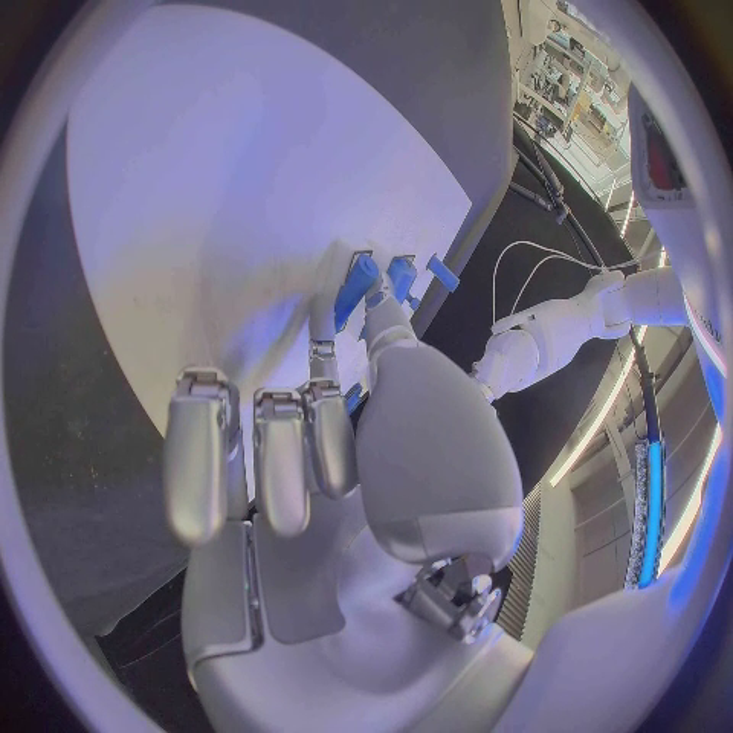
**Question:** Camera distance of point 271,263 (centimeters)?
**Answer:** 8.3

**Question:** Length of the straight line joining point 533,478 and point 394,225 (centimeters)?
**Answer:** 125.6

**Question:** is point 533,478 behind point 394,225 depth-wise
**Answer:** Yes.

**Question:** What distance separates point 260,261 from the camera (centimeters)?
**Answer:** 7.8

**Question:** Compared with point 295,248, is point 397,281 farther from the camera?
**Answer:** Yes.

